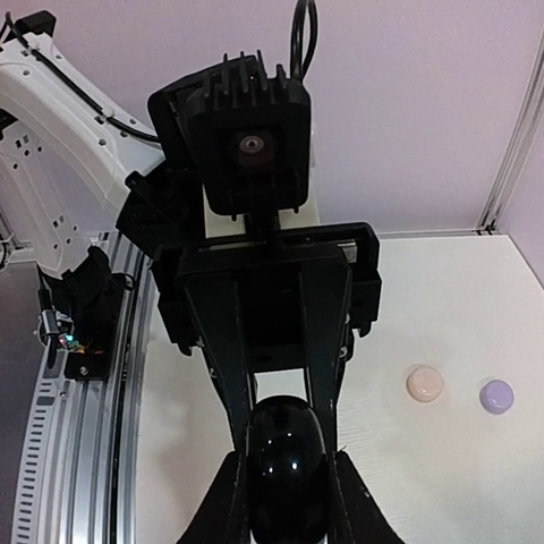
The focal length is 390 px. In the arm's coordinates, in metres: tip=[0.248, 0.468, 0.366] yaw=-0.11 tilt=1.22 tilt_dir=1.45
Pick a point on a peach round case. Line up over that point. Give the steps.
Peach round case: pixel (425, 384)
Where the gripper would land: (287, 469)
Error right in the picture ≈ 0.200 m
Error up in the picture ≈ 0.202 m
Picture right, in the arm's axes = (cos(yaw), sin(yaw)) = (cos(-0.11), sin(-0.11)) = (0.994, -0.110)
Picture up, in the arm's axes = (-sin(yaw), cos(yaw)) = (0.110, 0.994)
Move = error right × picture right + error up × picture up = 0.200 × (0.994, -0.110) + 0.202 × (0.110, 0.994) = (0.221, 0.179) m
New position = tip + move = (0.248, 0.468) + (0.221, 0.179) = (0.469, 0.647) m
Length of the move = √(0.221² + 0.179²) = 0.284 m
Already lined up (within 0.02 m)? 0.284 ≥ 0.02, so no
